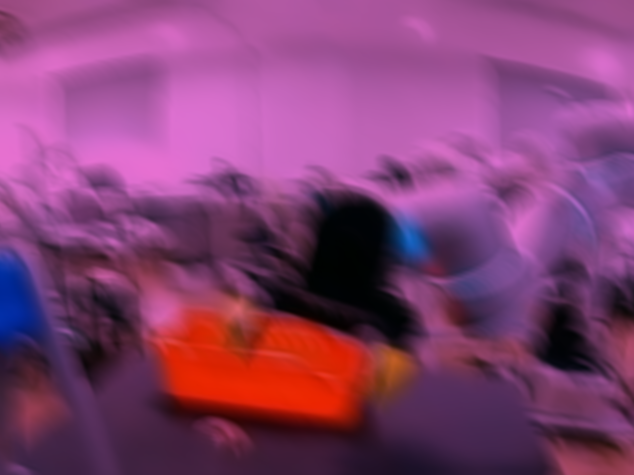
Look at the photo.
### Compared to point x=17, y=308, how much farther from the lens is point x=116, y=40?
408 centimetres

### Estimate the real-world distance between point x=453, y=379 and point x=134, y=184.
551 centimetres

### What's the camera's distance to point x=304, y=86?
525 centimetres

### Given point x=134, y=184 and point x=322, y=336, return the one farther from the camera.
Point x=134, y=184

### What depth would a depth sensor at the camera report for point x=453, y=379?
80 centimetres

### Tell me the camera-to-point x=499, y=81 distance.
505 centimetres

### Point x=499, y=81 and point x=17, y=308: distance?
558 centimetres

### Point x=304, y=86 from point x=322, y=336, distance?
487 centimetres

